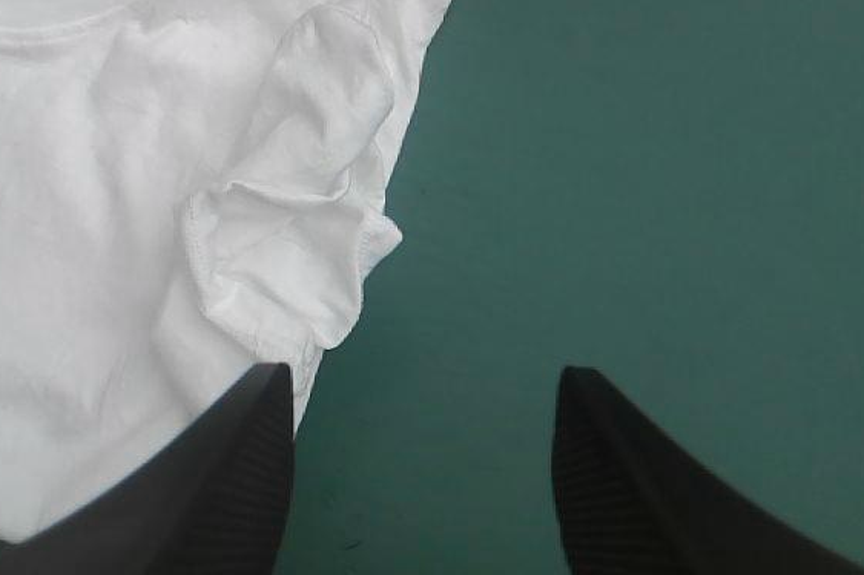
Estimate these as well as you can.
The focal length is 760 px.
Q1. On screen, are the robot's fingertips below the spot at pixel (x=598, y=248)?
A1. yes

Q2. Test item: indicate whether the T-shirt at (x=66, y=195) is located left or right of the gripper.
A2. left

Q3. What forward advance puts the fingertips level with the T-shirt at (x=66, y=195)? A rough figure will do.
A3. approximately 0.19 meters

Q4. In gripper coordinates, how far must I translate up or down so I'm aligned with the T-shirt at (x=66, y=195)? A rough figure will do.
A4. down by 0.03 meters

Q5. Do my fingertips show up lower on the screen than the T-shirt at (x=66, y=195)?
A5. yes

